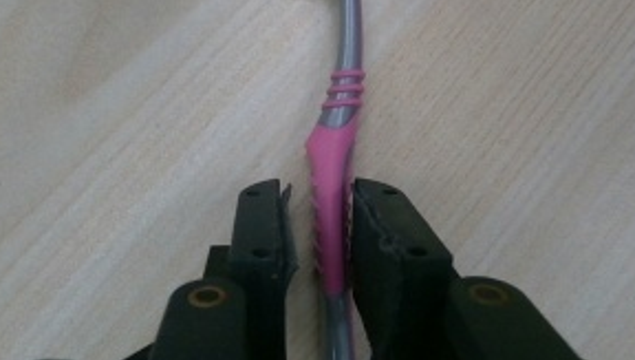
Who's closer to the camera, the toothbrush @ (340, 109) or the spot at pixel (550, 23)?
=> The toothbrush @ (340, 109) is in front.
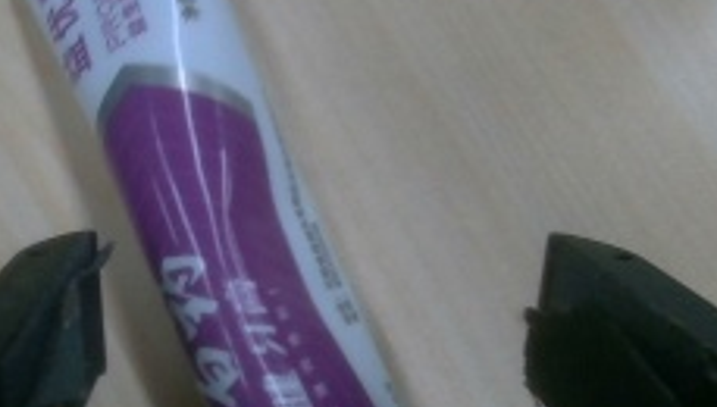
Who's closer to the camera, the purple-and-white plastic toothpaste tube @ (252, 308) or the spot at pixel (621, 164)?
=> The purple-and-white plastic toothpaste tube @ (252, 308) is in front.
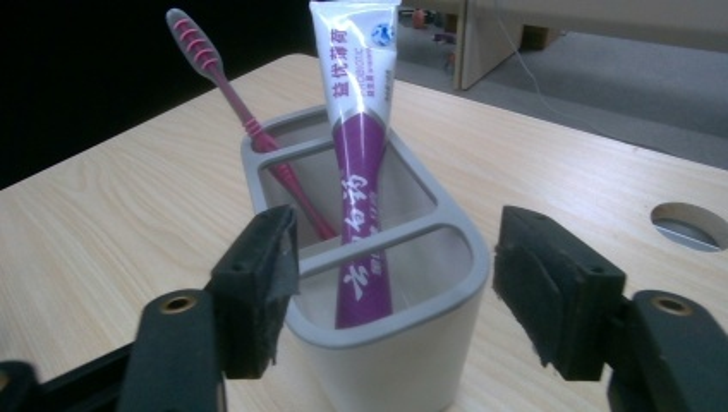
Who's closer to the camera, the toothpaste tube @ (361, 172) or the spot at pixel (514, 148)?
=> The toothpaste tube @ (361, 172) is in front.
